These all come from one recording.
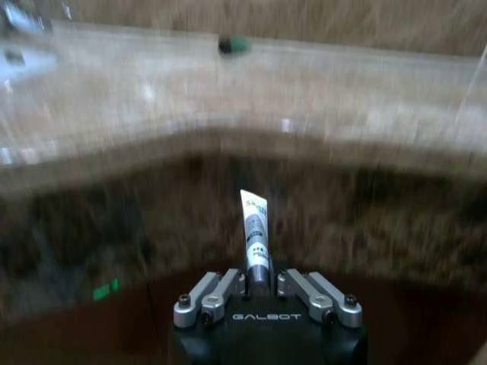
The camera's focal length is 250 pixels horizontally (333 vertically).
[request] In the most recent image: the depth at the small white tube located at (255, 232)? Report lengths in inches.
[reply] 9.0 in
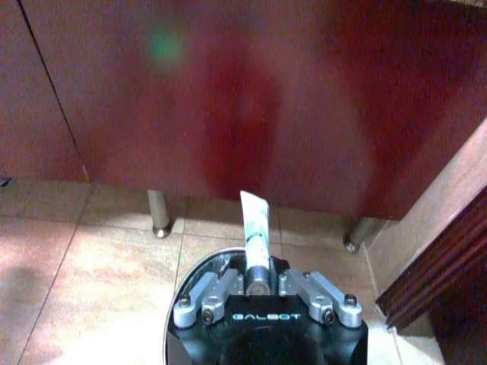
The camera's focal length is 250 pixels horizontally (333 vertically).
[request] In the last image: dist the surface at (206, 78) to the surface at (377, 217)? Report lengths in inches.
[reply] 18.6 in
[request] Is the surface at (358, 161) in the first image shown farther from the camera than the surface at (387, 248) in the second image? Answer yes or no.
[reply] No
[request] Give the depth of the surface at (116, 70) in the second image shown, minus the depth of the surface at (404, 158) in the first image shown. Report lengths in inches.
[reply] 4.0 in
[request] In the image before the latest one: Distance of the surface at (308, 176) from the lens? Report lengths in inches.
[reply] 11.3 in
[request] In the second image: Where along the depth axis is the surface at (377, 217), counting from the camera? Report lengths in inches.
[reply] 23.6 in
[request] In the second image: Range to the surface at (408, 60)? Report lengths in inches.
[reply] 14.5 in
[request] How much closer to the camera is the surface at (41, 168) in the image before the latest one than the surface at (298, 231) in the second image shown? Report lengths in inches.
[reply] 21.3 in
